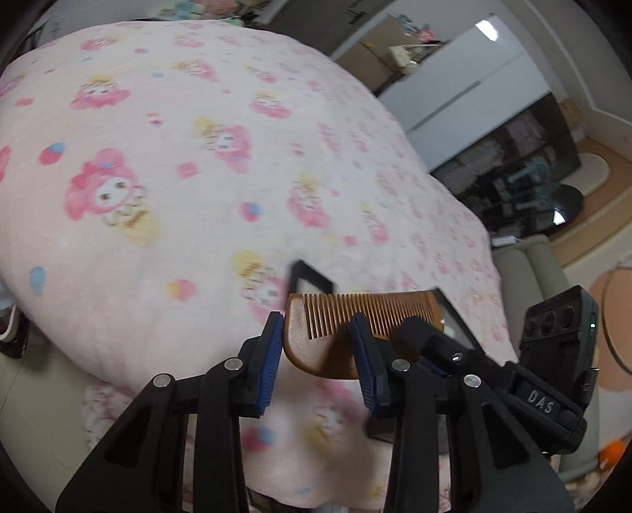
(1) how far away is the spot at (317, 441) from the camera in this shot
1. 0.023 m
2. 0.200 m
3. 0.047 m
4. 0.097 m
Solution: 2
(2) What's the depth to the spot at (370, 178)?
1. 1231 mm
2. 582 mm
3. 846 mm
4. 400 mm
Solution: 2
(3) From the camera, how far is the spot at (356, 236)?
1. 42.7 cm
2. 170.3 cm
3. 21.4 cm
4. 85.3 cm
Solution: 1
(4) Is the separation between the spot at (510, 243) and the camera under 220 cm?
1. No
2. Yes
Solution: 2
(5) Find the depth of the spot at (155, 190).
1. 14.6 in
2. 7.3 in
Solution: 2
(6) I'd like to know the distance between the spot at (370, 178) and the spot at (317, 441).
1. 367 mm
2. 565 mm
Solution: 2
